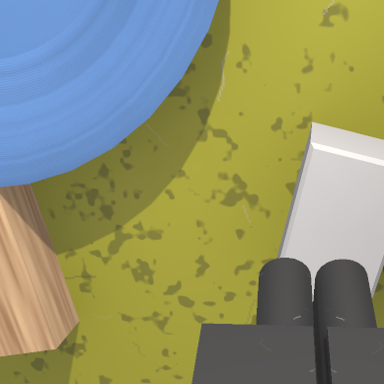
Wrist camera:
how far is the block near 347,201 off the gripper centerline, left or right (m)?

0.011 m to the right

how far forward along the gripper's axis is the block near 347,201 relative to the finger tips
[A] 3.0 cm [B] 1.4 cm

A

